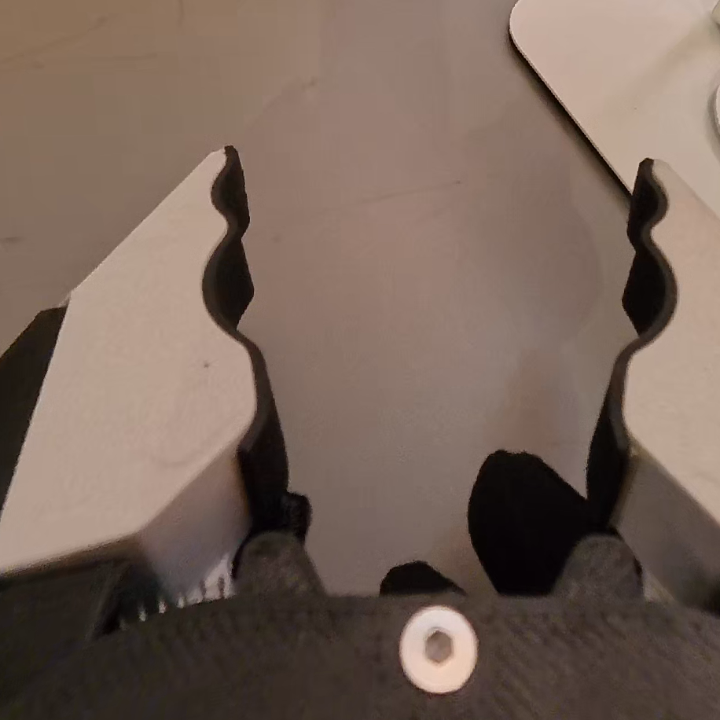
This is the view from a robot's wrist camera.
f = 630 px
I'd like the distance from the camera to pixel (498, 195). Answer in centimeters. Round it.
Approximately 20 centimeters.
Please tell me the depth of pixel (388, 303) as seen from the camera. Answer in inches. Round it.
Approximately 7 inches.
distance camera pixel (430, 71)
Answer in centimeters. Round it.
Approximately 22 centimeters.
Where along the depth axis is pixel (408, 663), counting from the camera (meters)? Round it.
Approximately 0.06 meters.
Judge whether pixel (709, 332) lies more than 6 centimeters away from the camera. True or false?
True.
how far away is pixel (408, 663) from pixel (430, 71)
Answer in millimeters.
Approximately 214 millimeters.
